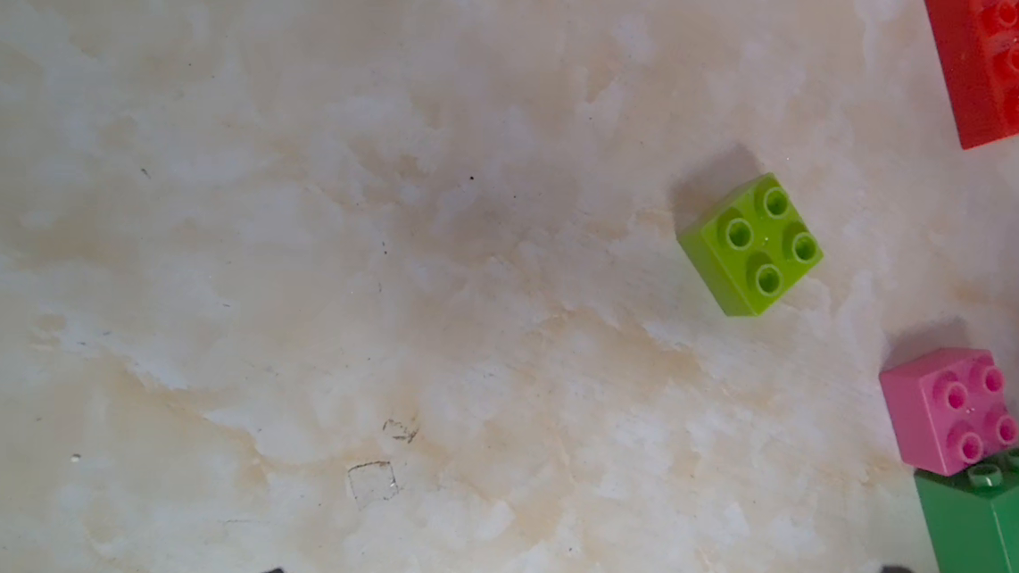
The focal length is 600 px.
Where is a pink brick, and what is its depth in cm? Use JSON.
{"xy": [952, 420], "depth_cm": 19.9}
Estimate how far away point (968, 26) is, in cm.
21.7
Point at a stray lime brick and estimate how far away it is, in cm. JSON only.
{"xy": [749, 245], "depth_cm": 18.1}
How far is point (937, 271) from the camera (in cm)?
22.4
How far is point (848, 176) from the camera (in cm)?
21.8
